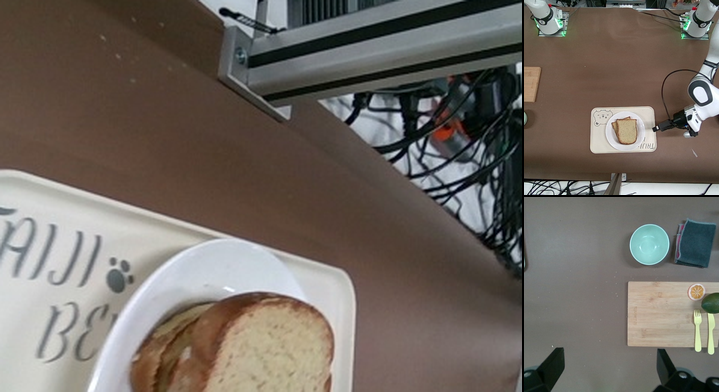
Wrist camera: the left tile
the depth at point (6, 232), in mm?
265 mm
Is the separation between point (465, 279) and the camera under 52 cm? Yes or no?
No
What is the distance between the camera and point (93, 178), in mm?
312 mm
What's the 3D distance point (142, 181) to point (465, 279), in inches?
25 in
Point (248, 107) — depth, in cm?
44 cm
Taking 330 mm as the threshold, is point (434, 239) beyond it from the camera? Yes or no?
Yes
